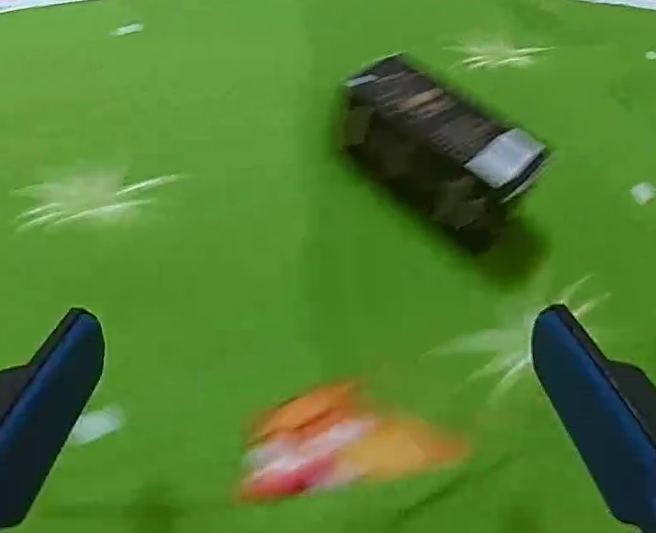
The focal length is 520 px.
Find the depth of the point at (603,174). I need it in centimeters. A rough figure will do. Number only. 24
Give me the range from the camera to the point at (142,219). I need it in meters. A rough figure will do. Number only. 0.20
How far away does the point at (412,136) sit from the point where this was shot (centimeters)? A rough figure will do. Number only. 19
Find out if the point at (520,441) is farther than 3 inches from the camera yes
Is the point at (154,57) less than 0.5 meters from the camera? yes
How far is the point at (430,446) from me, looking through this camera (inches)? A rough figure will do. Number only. 6
